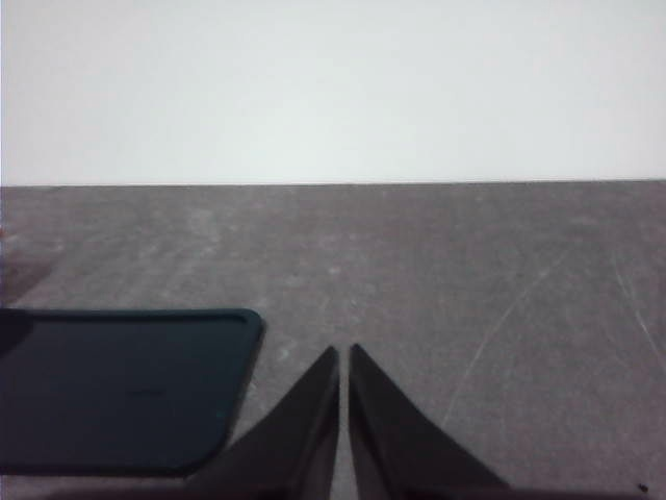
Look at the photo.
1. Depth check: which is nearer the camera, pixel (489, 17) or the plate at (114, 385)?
The plate at (114, 385).
